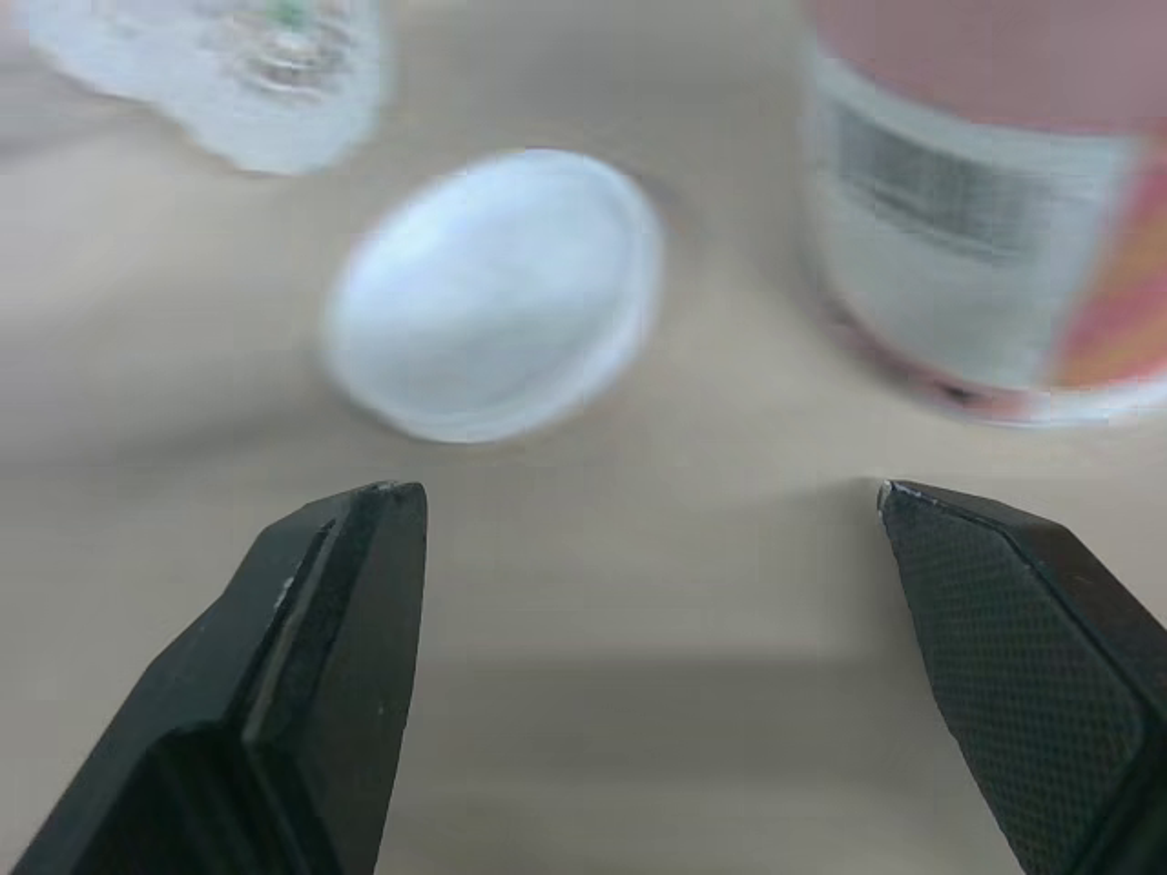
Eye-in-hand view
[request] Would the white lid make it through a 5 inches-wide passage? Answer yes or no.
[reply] yes
